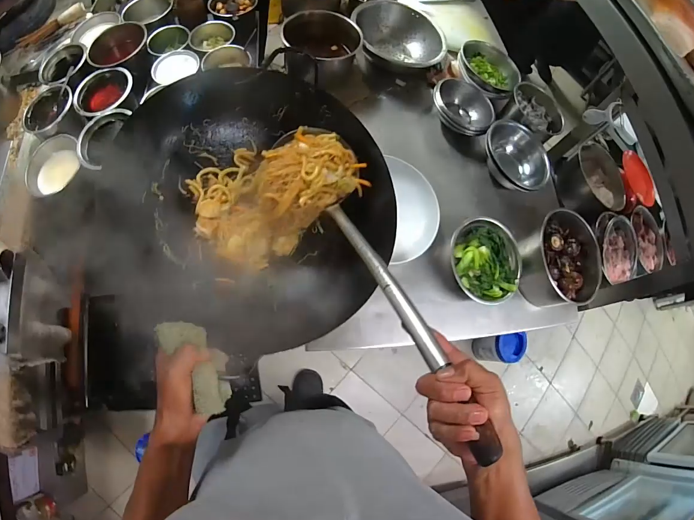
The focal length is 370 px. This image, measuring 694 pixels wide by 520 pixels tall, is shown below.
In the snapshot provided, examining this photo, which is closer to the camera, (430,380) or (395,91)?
(430,380)

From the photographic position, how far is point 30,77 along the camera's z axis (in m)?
0.843

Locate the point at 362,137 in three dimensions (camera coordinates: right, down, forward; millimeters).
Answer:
(30, -198, 581)

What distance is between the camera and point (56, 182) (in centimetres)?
64.9

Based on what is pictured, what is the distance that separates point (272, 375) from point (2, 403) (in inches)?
37.69

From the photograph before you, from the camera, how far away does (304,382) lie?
4.532 feet

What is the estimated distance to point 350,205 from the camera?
22.74 inches

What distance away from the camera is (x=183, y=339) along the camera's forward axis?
39.5 cm

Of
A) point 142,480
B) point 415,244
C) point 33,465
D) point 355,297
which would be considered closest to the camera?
point 142,480

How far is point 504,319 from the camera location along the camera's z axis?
717 millimetres

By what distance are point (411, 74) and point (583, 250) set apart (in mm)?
567

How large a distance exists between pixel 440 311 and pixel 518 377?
122.2cm

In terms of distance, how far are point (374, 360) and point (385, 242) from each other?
0.982 meters

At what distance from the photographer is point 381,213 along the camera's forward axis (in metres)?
0.566

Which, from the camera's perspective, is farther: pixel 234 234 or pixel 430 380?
pixel 234 234

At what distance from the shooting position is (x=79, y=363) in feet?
3.463

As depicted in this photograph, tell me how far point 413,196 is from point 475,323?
28.3 centimetres

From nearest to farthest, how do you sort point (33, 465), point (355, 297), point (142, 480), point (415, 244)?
point (142, 480), point (355, 297), point (415, 244), point (33, 465)

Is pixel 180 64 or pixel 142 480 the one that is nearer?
pixel 142 480

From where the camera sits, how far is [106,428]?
3.874ft

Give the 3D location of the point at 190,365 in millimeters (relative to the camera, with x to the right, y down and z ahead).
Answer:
(-170, 119, 372)

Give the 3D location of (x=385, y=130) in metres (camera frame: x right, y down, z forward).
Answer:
(0.094, -0.286, 0.786)

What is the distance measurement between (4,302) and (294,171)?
0.751 metres
